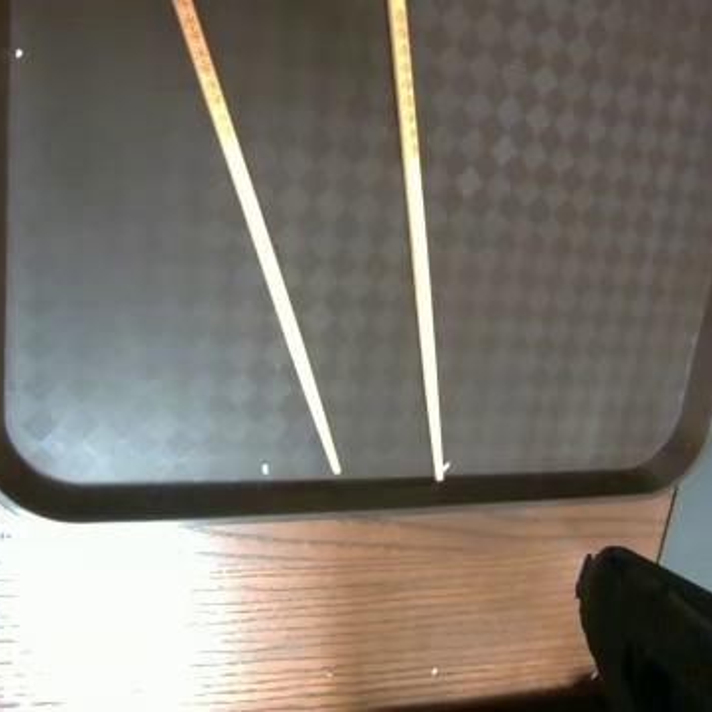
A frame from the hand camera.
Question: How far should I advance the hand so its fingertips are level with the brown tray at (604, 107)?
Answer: Around 27.8 cm to go.

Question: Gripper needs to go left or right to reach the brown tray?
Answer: It's right for the brown tray.

